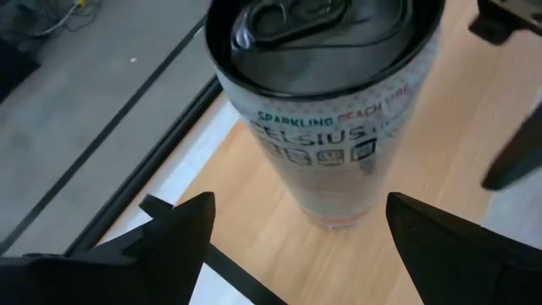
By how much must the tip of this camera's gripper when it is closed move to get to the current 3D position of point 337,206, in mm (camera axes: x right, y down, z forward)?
(21, 6, 25)

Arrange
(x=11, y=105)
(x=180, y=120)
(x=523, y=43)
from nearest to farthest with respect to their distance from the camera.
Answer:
(x=523, y=43)
(x=180, y=120)
(x=11, y=105)

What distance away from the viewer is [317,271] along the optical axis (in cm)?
17.8

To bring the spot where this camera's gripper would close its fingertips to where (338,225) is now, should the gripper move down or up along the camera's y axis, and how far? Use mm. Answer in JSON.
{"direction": "down", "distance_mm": 26}

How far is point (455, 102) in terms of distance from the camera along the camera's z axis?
20.4 centimetres

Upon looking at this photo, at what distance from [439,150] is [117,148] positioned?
1.741m

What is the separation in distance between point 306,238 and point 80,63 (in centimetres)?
244.9

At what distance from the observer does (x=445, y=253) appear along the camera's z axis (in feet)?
0.243

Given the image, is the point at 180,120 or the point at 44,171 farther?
the point at 44,171

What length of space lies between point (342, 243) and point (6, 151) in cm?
242.5

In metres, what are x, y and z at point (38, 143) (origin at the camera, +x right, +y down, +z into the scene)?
(-1.523, -0.074, 1.757)

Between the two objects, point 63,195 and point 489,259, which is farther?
point 63,195

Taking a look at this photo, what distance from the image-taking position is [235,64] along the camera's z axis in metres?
0.081

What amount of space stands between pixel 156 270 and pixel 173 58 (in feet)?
6.483

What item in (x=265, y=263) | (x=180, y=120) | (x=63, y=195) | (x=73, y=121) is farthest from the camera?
(x=73, y=121)

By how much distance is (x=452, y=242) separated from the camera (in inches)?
2.79

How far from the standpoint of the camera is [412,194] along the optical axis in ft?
0.604

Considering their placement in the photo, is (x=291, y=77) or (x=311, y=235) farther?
(x=311, y=235)

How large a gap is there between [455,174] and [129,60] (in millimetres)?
2167

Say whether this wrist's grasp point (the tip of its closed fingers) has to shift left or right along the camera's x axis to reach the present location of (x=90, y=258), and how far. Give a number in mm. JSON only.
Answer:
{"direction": "left", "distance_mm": 48}

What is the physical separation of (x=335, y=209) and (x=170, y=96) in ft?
5.635

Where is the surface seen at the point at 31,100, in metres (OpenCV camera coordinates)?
(-1.748, -0.395, 1.960)

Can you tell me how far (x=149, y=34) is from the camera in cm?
197.8

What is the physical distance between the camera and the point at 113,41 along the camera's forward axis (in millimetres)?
2044

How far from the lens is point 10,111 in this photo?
1.957 metres

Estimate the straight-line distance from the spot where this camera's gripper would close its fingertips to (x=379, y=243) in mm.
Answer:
97

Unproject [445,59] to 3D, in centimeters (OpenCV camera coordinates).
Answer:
(14.0, -7.8, 22.1)
